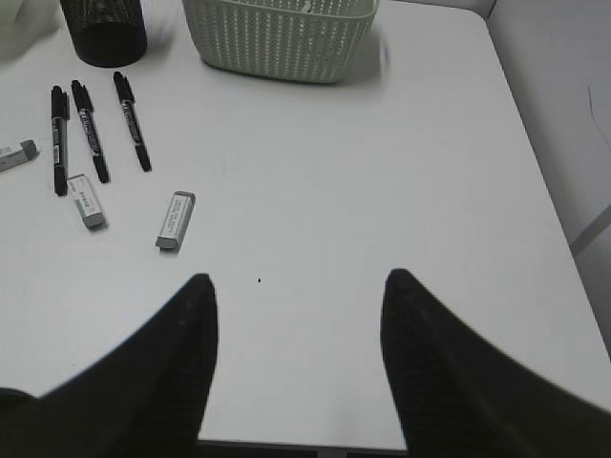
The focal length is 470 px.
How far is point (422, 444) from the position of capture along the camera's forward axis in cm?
9.2

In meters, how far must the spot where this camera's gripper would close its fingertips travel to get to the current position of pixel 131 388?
0.057

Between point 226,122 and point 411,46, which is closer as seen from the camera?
point 226,122

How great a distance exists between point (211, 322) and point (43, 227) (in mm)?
320

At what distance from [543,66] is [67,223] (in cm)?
50.2

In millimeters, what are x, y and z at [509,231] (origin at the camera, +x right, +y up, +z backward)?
(180, -18, -420)

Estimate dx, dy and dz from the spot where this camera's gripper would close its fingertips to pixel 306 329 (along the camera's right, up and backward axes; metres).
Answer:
(0.001, -0.061, -0.222)

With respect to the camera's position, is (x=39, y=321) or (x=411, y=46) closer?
(x=39, y=321)

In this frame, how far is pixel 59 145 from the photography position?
414mm

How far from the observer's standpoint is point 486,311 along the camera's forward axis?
0.369 m

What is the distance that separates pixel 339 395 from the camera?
0.317m

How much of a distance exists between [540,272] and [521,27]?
0.333 m

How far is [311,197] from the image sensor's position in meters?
0.420

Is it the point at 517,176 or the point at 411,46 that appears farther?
the point at 411,46

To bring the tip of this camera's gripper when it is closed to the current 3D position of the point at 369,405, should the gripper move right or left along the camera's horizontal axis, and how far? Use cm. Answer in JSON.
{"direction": "right", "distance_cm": 4.3}

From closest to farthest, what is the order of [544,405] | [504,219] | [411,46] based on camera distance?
1. [544,405]
2. [504,219]
3. [411,46]

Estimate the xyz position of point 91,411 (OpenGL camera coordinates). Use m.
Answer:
(-0.029, -0.027, -0.064)

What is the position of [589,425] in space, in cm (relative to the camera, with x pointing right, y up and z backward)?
(3.6, -2.8, -6.1)

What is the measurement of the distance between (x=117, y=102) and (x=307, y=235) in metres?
0.238

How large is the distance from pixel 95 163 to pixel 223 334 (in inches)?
7.58

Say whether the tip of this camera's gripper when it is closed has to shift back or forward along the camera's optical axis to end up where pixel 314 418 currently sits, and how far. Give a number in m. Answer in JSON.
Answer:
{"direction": "forward", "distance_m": 0.186}

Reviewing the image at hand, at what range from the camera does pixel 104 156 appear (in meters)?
0.421

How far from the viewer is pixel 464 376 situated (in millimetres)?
75

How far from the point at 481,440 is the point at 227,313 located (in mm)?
295

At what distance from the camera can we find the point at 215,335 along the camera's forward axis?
11.6 centimetres

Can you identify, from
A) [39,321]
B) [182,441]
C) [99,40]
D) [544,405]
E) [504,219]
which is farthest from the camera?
[99,40]

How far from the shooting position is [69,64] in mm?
492
